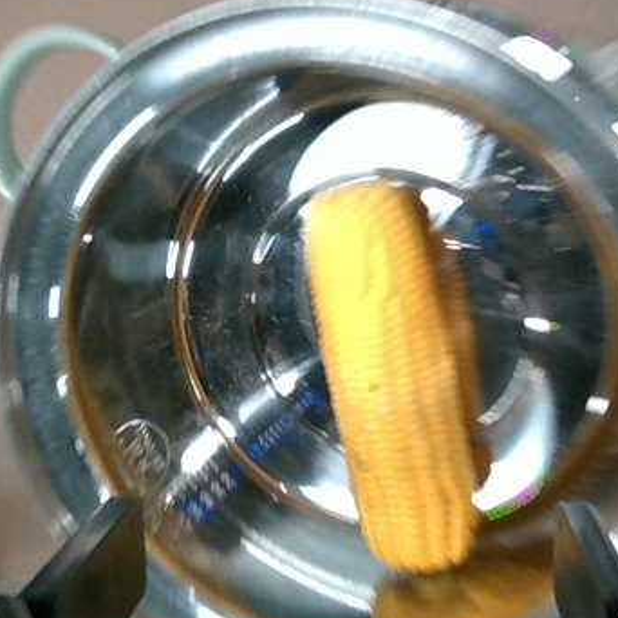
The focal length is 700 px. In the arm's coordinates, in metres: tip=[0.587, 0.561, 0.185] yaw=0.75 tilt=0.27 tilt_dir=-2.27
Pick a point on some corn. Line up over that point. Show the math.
Corn: at (394, 335)
Going straight down, the gripper lands at: (420, 419)
Offset right in the image ≈ -0.008 m
Offset up in the image ≈ 0.028 m
Image right, in the arm's axes = (cos(yaw), sin(yaw)) = (cos(0.75), sin(0.75)) = (0.732, 0.682)
Image up, in the arm's axes = (-sin(yaw), cos(yaw)) = (-0.682, 0.732)
Move = offset right × image right + offset up × image up = -0.008 × (0.732, 0.682) + 0.028 × (-0.682, 0.732) = (-0.025, 0.015) m
New position = tip + move = (0.587, 0.561) + (-0.025, 0.015) = (0.562, 0.576) m
Distance to move = √((-0.025)² + 0.015²) = 0.029 m
Already lined up (within 0.02 m)? 0.029 ≥ 0.02, so no
